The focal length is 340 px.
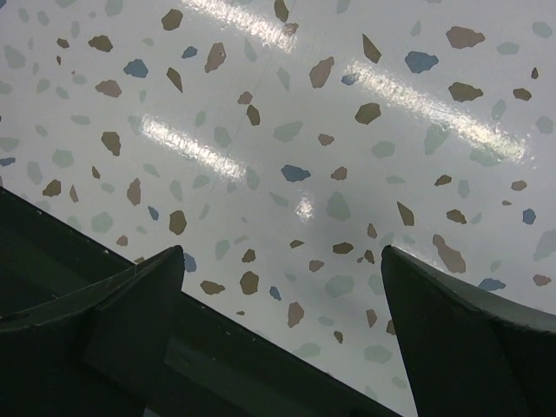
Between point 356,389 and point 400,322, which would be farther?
point 356,389

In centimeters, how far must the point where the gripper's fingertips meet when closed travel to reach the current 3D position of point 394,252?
4.7

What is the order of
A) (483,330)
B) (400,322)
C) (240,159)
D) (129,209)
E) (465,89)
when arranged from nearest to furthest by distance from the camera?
(483,330) < (400,322) < (465,89) < (240,159) < (129,209)

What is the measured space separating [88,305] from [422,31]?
219 mm

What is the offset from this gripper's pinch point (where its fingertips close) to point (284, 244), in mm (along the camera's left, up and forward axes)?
(-1, -4, 94)

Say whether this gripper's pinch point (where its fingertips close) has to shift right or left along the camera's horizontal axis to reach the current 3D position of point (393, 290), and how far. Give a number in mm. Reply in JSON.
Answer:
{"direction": "right", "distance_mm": 44}

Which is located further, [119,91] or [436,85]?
[119,91]

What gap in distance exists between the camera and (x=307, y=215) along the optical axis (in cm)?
23.6

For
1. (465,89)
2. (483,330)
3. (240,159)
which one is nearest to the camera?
(483,330)

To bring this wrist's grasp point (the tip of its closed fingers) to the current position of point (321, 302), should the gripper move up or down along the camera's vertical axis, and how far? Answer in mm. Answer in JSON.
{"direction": "down", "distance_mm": 46}

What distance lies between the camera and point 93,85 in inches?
9.76

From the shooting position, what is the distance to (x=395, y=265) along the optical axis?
0.132 meters

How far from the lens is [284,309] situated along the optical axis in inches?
9.98

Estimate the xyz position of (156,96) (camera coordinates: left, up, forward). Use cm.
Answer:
(9.1, 8.3, 24.0)

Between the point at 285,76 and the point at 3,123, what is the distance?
230mm

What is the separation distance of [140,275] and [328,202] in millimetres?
149

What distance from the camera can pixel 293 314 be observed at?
253 mm

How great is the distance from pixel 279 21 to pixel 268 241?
14.5cm

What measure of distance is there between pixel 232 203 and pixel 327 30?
0.423ft

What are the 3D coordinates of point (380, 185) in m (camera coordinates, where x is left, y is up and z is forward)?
(-0.062, 0.019, 0.223)

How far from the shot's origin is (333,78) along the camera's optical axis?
21.6cm

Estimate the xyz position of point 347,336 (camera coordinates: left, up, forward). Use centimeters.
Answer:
(-4.5, -8.9, 24.8)

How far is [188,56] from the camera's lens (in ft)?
0.756

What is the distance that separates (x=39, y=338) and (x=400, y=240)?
0.674 feet

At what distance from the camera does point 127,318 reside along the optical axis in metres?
0.096

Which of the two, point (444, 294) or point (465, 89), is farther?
point (465, 89)

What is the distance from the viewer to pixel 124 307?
3.72 inches
